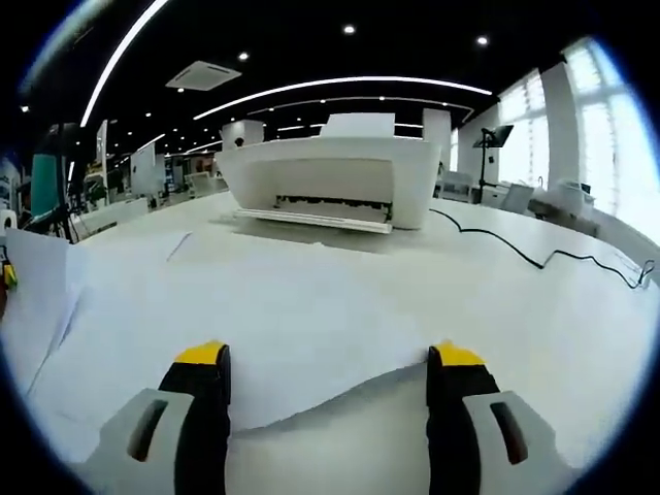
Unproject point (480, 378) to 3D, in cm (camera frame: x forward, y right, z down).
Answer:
(6.0, 6.1, 5.2)

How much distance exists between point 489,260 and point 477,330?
16.1cm

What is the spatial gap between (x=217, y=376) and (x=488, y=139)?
2790 millimetres

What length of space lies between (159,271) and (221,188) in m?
3.589

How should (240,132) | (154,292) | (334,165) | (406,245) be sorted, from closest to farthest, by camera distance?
(154,292) → (406,245) → (334,165) → (240,132)

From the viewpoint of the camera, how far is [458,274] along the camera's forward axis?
20.6 cm

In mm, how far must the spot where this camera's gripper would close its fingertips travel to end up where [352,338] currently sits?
6

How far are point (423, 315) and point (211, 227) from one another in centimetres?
38.7

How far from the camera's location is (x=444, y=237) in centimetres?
31.7

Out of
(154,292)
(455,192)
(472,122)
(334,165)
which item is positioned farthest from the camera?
(472,122)

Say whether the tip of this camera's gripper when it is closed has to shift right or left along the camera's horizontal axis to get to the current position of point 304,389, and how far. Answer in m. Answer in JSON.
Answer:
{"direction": "left", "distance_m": 0.024}

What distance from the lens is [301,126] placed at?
5.212 m

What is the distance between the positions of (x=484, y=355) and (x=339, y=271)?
0.506ft

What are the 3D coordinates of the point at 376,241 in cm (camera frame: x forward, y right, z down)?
(30.0, 6.8, -1.3)

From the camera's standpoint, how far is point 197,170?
16.042ft

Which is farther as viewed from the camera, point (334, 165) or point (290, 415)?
point (334, 165)

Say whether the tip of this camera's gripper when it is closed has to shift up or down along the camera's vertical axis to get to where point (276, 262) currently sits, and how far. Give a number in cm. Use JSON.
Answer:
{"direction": "up", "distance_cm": 4.3}

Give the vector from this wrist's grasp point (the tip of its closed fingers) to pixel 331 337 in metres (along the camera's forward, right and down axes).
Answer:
(0.005, -0.009, 0.001)

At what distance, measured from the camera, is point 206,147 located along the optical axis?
488.1cm

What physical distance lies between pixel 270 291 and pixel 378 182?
10.06 inches

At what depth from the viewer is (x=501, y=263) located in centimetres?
22.7

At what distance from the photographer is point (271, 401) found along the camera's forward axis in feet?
0.284

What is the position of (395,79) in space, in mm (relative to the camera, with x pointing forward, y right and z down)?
(2782, 1166, -2985)

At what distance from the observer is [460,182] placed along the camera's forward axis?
250.2cm

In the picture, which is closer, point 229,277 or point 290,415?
point 290,415

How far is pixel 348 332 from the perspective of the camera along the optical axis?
5.40 inches

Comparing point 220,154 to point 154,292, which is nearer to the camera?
point 154,292
